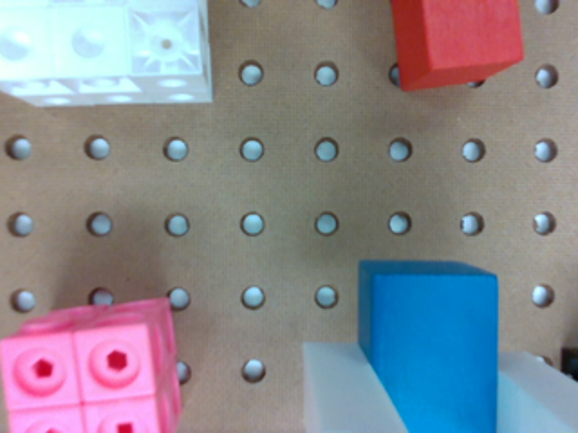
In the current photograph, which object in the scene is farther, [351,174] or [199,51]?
[351,174]

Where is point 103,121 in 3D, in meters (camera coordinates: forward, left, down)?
(0.179, 0.060, -0.030)

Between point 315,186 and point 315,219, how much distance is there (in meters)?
0.01

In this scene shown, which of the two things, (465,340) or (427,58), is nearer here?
(465,340)

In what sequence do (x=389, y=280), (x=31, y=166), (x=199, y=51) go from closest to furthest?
(x=389, y=280) < (x=199, y=51) < (x=31, y=166)

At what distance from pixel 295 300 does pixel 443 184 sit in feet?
0.21

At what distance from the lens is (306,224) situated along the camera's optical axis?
0.18 metres

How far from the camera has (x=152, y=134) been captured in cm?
18.0

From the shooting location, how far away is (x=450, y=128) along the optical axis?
0.19 meters

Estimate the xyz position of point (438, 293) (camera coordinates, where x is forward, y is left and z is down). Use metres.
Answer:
(0.124, -0.033, 0.017)

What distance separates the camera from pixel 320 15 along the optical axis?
182 millimetres

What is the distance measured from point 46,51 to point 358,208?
0.10m

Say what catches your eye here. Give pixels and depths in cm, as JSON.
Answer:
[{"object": "blue stick", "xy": [434, 332], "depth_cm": 12.4}]

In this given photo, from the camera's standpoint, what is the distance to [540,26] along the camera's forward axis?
187 millimetres

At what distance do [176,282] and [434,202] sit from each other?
0.09 metres

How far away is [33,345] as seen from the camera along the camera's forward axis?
144 mm

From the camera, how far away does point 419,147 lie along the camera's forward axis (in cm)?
18.6

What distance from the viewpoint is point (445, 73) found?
6.36 inches
